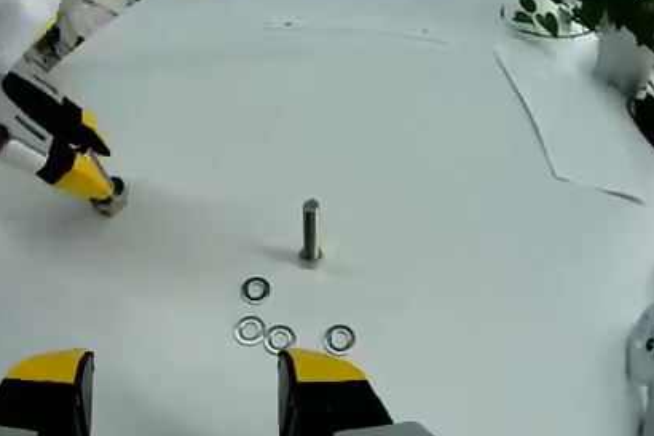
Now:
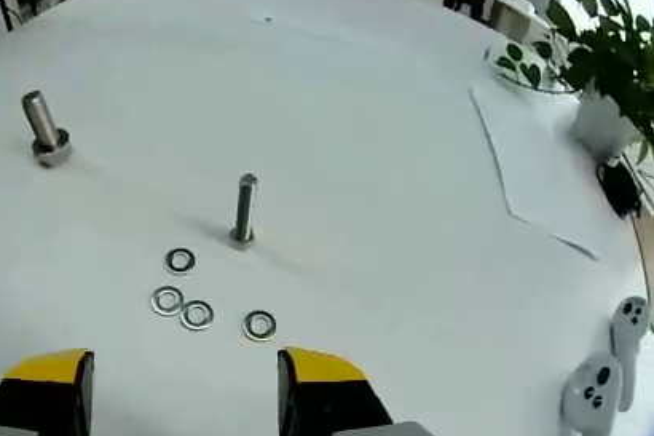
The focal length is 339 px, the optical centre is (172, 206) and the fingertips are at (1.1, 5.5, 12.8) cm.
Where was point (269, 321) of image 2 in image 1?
[348, 334]
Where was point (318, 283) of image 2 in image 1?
[389, 289]
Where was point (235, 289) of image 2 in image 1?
[313, 309]
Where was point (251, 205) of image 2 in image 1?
[316, 228]
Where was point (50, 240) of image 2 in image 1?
[124, 288]
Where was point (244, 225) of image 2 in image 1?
[312, 247]
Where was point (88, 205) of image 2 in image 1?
[156, 248]
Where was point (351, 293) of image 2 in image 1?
[421, 293]
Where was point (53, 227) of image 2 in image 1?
[125, 275]
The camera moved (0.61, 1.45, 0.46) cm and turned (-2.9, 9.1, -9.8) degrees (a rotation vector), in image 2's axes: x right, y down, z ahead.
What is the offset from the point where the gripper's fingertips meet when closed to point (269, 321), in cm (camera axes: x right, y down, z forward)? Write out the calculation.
Same point in image 1: (348, 334)
Lens distortion: too large to triangulate
Depth ≈ 18.5 cm
Right of the camera ≈ 5.7 cm
Down from the camera ≈ 6.8 cm
From the fingertips = (right, down, depth) - fingertips = (5.7, 6.8, 18.5) - (1.1, 5.5, 12.8) = (4.6, 1.3, 5.7) cm
Would the fingertips close on that exact spot? no
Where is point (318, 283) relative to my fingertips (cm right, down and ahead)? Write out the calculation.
Same point in image 1: (389, 289)
Lens distortion: too large to triangulate
Depth ≈ 19.7 cm
Right of the camera ≈ 9.2 cm
Down from the camera ≈ 4.9 cm
From the fingertips = (right, down, depth) - fingertips = (9.2, 4.9, 19.7) - (1.1, 5.5, 12.8) = (8.1, -0.6, 6.9) cm
Would the fingertips close on that exact spot? no
